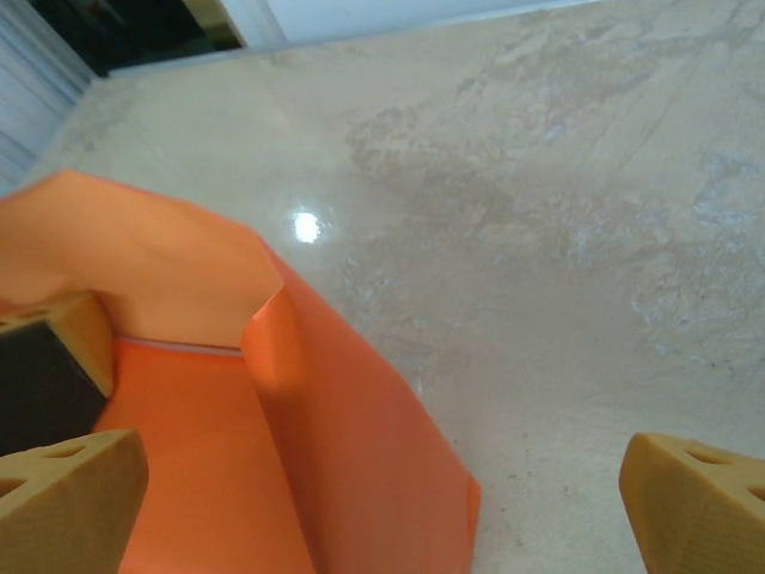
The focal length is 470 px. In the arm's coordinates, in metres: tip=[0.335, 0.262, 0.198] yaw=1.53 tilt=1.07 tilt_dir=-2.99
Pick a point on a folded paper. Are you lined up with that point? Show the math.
Folded paper: at (299, 466)
Where the gripper would land, going straight down: (498, 532)
Error right in the picture ≈ -0.014 m
Error up in the picture ≈ -0.003 m
Picture right, in the arm's axes = (cos(yaw), sin(yaw)) = (cos(1.53), sin(1.53)) = (0.041, 0.999)
Picture up, in the arm's axes = (-sin(yaw), cos(yaw)) = (-0.999, 0.041)
Move = error right × picture right + error up × picture up = -0.014 × (0.041, 0.999) + (-0.003) × (-0.999, 0.041) = (0.002, -0.014) m
New position = tip + move = (0.335, 0.262) + (0.002, -0.014) = (0.337, 0.248) m
Length of the move = √(0.002² + (-0.014)²) = 0.014 m
Lined up (within 0.02 m)? 0.014 < 0.02, so yes
